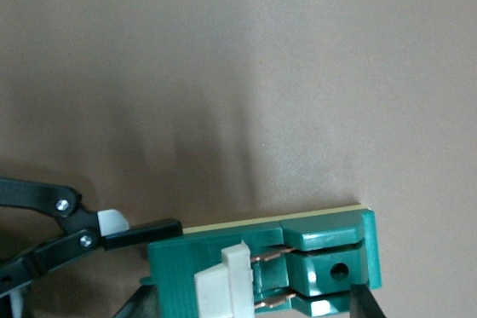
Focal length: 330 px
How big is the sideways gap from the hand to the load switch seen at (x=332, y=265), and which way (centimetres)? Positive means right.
3.7
